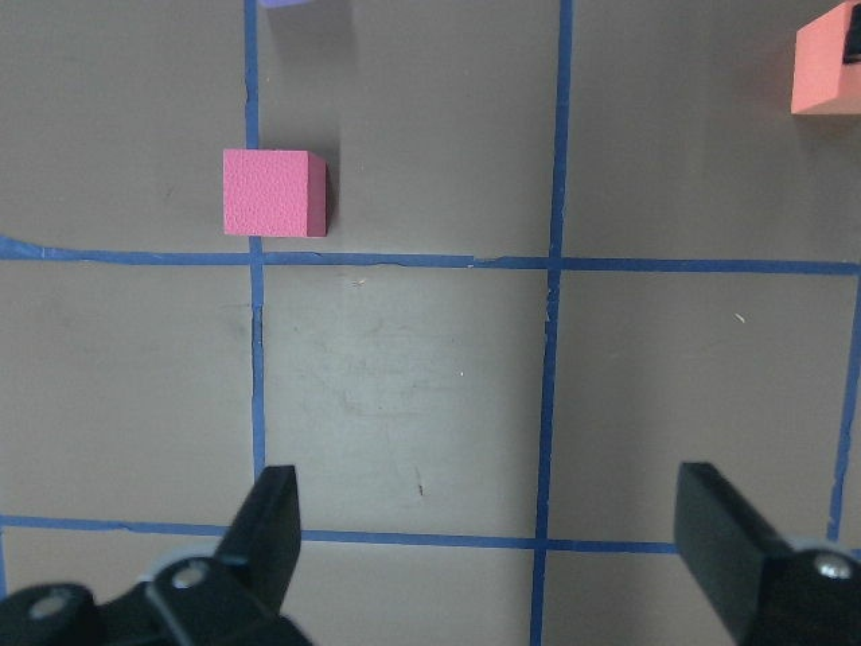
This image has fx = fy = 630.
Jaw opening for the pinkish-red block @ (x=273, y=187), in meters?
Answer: 0.072 meters
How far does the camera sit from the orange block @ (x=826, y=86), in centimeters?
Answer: 42.7 centimeters
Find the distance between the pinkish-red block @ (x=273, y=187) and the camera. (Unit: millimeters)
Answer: 440 millimeters
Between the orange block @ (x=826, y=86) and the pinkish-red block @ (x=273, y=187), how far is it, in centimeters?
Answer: 38.6 centimeters
